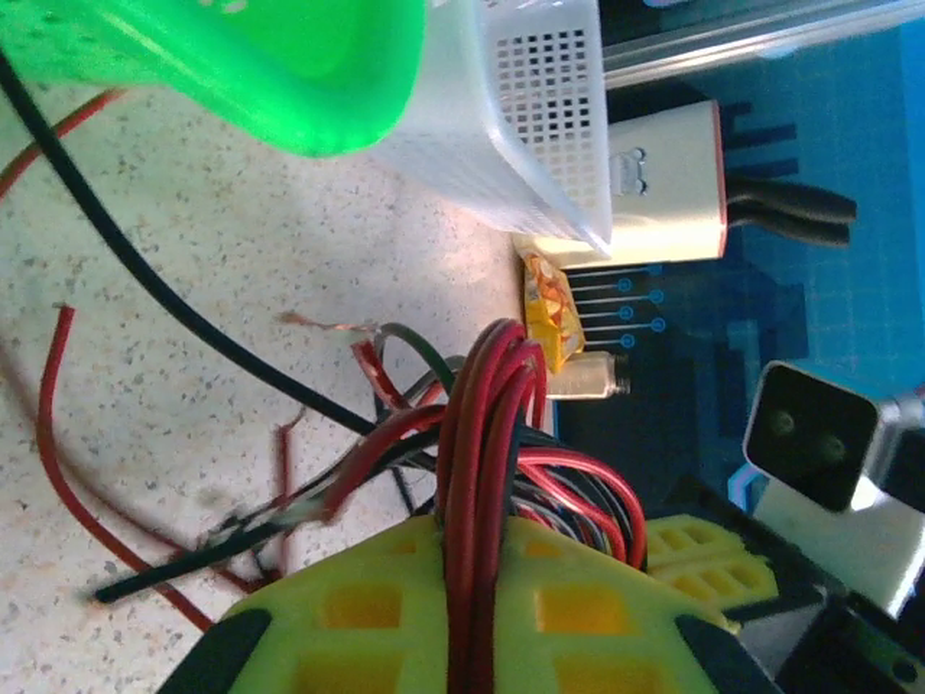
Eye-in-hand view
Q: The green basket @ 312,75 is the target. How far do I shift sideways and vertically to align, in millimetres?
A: To aim the arm at the green basket @ 312,75, jog it 35 mm to the left and 70 mm up.
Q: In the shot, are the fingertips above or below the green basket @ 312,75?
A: In the shot, the fingertips are below the green basket @ 312,75.
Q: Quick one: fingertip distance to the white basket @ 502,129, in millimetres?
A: Distance from the fingertips to the white basket @ 502,129: 164 mm.
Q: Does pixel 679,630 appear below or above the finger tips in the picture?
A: Pixel 679,630 appears below the finger tips in the picture.
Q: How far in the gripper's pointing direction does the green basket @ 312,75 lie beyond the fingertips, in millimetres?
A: Measured along the approach axis, the fingertips are short of the green basket @ 312,75 by 68 mm.
